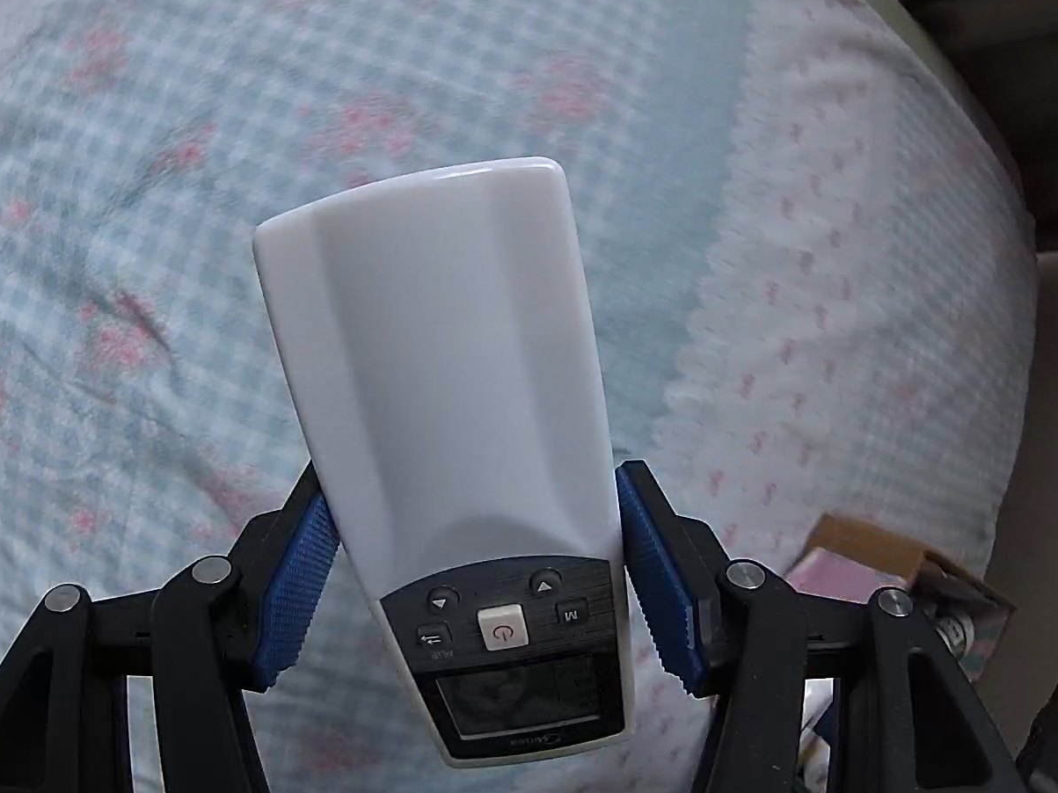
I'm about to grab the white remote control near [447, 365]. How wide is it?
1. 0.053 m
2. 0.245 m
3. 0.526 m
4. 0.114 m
1
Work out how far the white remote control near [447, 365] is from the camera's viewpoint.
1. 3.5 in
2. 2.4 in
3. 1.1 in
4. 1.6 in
1
